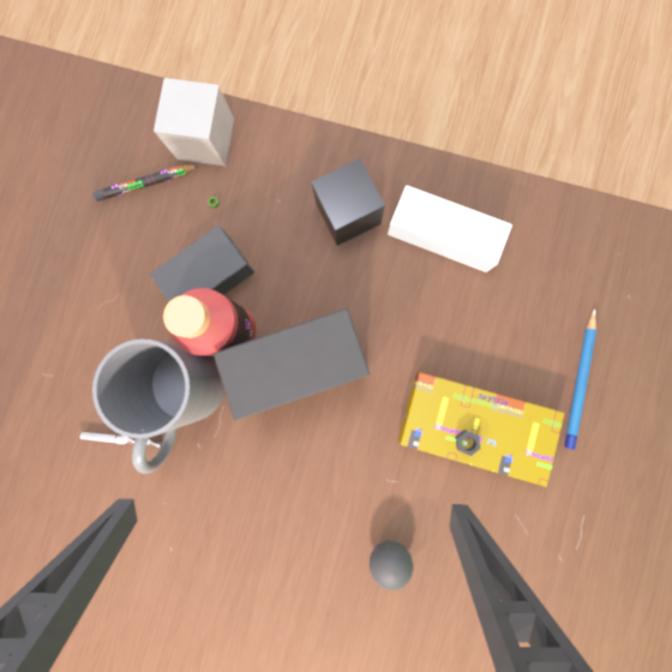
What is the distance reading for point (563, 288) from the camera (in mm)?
407

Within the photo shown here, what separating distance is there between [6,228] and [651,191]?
134.3 cm

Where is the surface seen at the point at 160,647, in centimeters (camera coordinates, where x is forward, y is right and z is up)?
(39.4, -16.8, -29.8)

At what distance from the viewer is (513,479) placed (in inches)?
15.53

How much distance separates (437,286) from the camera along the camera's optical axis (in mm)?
411

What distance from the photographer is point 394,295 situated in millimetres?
412

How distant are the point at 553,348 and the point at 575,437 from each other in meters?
0.085

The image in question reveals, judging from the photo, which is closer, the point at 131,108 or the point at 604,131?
the point at 131,108

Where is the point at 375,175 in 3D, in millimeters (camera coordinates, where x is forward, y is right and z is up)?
(422, 40, 164)

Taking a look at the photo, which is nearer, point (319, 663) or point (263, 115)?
point (319, 663)

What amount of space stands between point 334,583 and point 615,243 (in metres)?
0.431

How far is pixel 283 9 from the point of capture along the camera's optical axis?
1136mm

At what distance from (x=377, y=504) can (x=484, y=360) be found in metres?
0.174

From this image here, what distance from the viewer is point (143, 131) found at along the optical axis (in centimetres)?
43.5

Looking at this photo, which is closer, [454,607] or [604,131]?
[454,607]

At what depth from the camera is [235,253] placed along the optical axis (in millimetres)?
385

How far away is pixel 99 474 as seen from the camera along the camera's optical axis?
1.340ft
